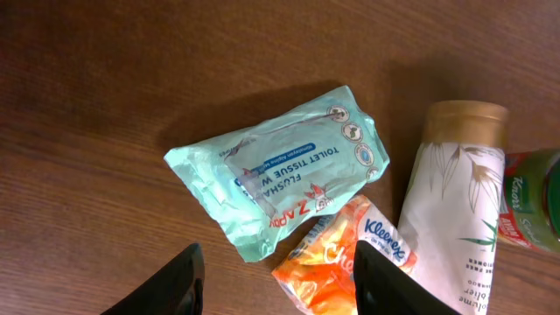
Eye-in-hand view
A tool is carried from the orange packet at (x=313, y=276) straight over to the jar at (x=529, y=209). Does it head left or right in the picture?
Right.

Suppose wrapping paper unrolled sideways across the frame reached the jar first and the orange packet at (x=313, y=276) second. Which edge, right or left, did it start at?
Right.

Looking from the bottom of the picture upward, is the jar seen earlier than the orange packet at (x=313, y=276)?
No.

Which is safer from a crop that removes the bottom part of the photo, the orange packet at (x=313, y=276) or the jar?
The jar.

